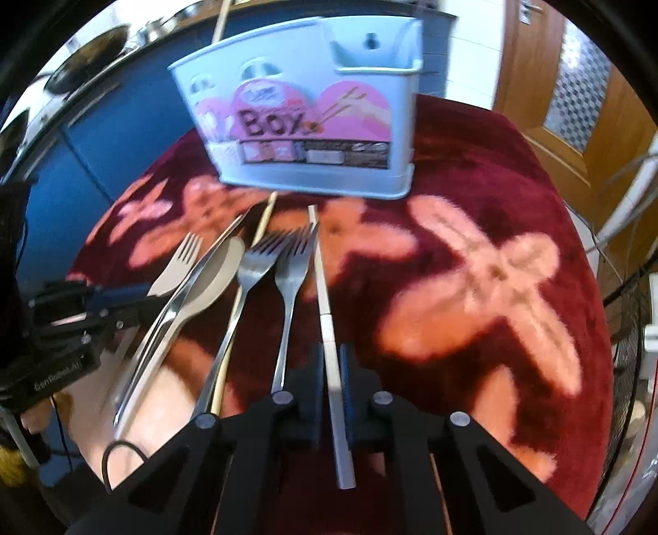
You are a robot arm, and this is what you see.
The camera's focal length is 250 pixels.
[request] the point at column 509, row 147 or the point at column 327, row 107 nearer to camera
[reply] Looking at the point at column 509, row 147 and the point at column 327, row 107, the camera sits closer to the point at column 327, row 107.
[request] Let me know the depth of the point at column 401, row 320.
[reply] The distance from the camera to the point at column 401, row 320 is 13.1 cm.
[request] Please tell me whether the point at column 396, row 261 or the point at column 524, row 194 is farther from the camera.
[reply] Of the point at column 396, row 261 and the point at column 524, row 194, the more distant from the viewpoint is the point at column 524, row 194.
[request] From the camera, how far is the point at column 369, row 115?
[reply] The point at column 369, row 115 is at a depth of 13.2 cm.
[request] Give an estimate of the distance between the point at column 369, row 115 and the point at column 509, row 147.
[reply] The distance of the point at column 369, row 115 from the point at column 509, row 147 is about 23.5 cm.
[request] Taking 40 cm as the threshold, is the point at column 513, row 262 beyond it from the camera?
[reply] no
